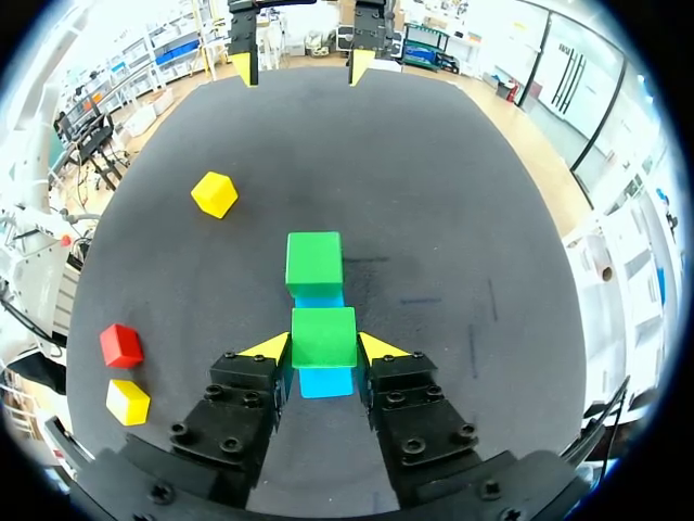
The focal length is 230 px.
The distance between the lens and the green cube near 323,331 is 3.8 in.
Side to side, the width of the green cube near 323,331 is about 1.1 in.
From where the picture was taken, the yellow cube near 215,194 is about 7.3 in away.
